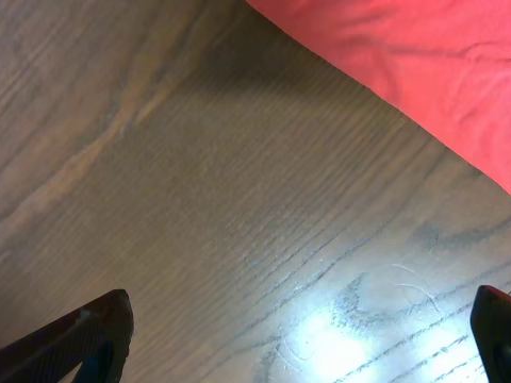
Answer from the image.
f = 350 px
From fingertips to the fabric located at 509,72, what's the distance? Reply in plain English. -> 20.4 centimetres away.
